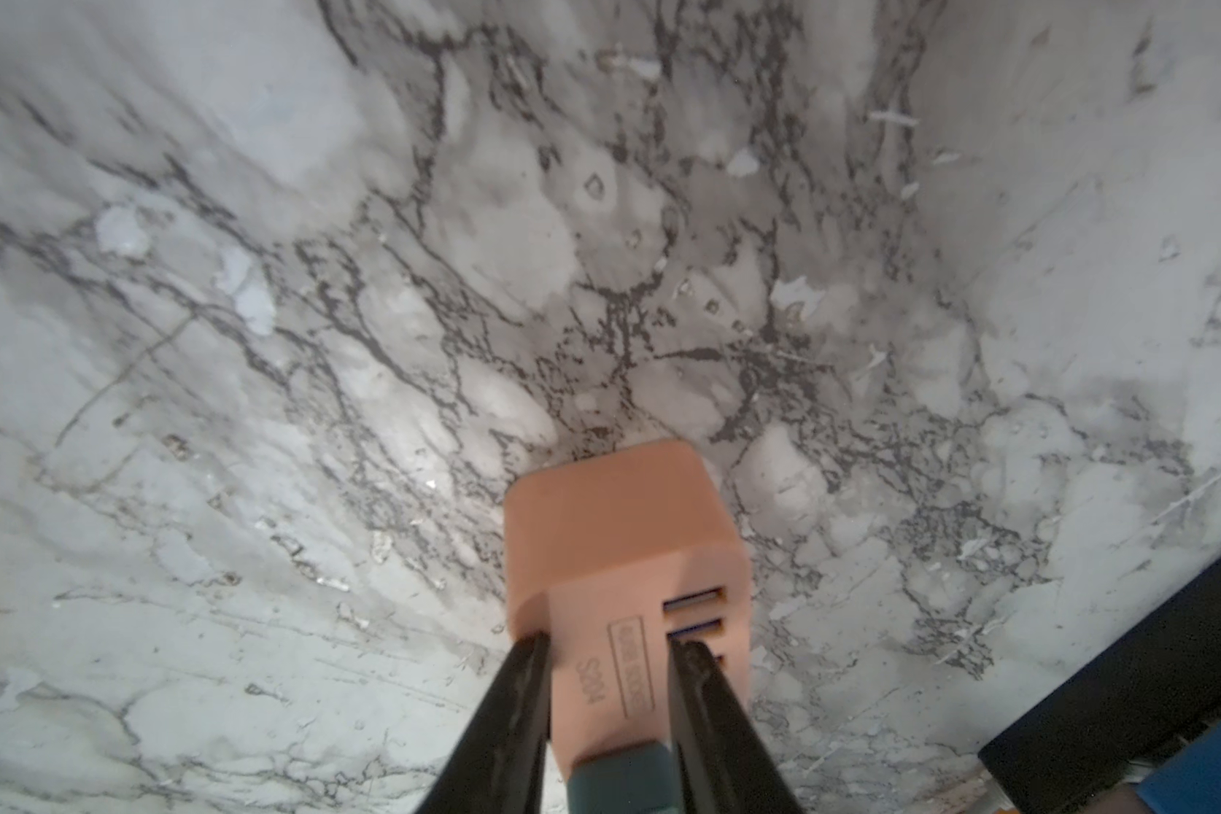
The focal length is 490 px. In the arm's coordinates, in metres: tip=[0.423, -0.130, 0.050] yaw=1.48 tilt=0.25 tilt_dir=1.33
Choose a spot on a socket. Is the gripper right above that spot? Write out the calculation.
Socket: at (617, 537)
Going straight down, the gripper lands at: (600, 646)
Gap right in the picture ≈ 0.005 m
Gap up in the picture ≈ 0.020 m
Picture right, in the arm's axes = (cos(yaw), sin(yaw)) = (cos(1.48), sin(1.48)) = (0.091, 0.996)
Picture up, in the arm's axes = (-sin(yaw), cos(yaw)) = (-0.996, 0.091)
Move = gap right × picture right + gap up × picture up = 0.005 × (0.091, 0.996) + 0.020 × (-0.996, 0.091) = (-0.019, 0.007) m
New position = tip + move = (0.423, -0.130) + (-0.019, 0.007) = (0.404, -0.123) m
Distance to move = √((-0.019)² + 0.007²) = 0.02025 m
Lined up (within 0.02 m)? 0.02025 ≥ 0.02, so no
